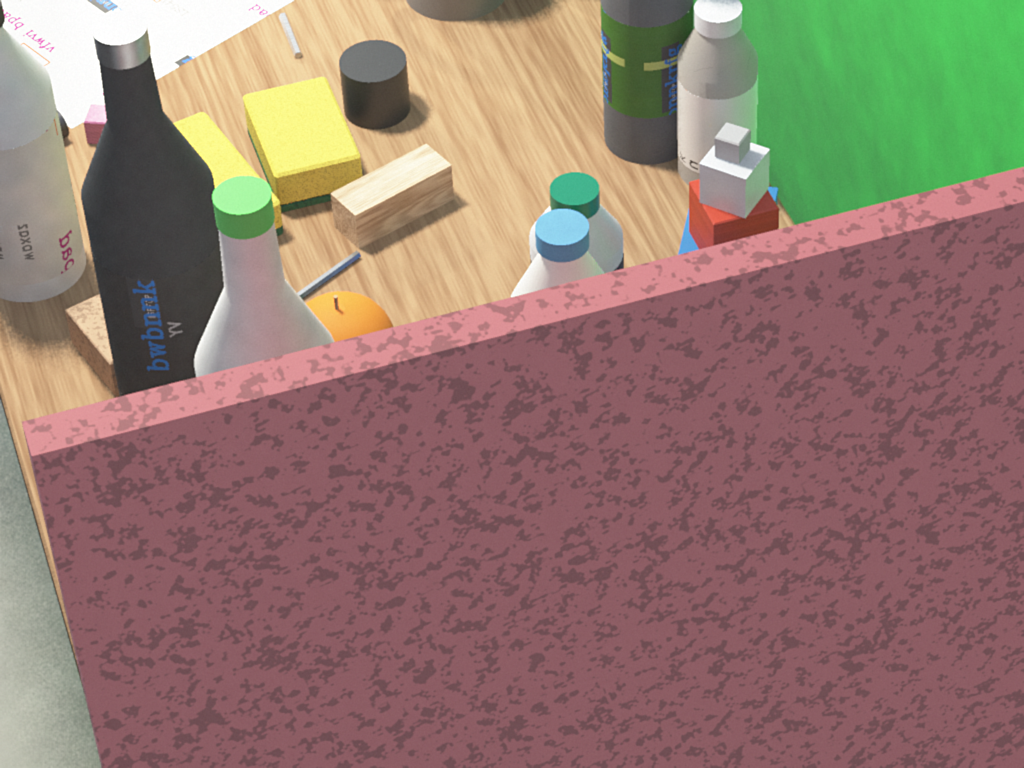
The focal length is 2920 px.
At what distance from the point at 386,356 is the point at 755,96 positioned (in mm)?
765

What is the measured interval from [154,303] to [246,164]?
0.862ft

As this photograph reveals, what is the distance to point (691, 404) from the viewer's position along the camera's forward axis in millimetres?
1236

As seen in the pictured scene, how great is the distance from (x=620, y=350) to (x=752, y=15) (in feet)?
4.647

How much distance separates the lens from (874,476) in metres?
1.307

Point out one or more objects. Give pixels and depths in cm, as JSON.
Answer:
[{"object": "cylinder", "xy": [374, 84], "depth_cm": 195.3}]

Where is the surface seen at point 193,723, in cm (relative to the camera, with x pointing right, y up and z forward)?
(-13.9, -14.8, 127.4)

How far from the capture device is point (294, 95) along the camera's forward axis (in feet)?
6.422

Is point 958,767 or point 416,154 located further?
point 416,154

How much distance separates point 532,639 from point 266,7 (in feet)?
2.895

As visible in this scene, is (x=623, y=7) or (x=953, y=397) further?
(x=623, y=7)

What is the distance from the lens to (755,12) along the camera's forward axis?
2.561 m

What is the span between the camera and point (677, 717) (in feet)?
4.532

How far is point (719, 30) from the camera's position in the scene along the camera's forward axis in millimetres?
1838

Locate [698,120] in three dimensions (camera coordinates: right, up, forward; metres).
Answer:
(0.120, 0.170, 1.880)

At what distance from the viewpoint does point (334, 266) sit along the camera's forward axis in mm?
1878

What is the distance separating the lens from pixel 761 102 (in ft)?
8.565
